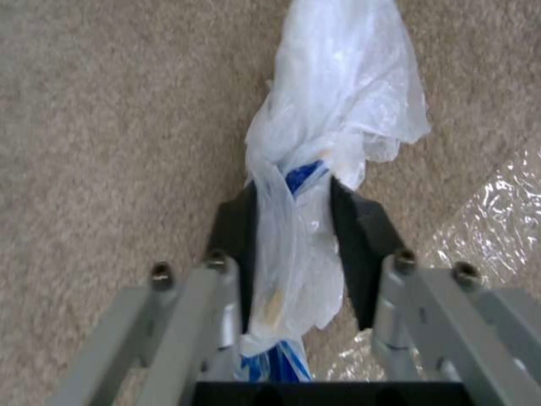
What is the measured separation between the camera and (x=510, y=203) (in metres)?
0.144

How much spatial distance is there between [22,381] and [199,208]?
0.333 ft

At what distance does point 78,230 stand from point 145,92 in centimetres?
5.9

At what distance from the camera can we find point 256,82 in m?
0.136

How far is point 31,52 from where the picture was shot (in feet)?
0.420

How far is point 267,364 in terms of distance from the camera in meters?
0.119

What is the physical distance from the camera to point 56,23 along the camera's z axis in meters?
0.129

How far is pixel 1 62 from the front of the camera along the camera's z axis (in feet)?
0.418

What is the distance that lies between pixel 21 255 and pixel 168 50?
10.0 cm

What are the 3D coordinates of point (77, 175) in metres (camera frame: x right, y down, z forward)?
(-0.092, -0.010, 0.129)

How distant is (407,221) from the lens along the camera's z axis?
0.140m

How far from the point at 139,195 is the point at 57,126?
45 millimetres

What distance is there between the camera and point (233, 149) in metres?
0.135

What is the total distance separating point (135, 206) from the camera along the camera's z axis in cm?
13.1

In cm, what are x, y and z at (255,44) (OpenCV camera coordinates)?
(-0.8, -5.9, 13.5)

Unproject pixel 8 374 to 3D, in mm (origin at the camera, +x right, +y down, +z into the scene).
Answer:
(-122, 60, 127)

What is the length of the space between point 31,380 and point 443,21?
9.55 inches
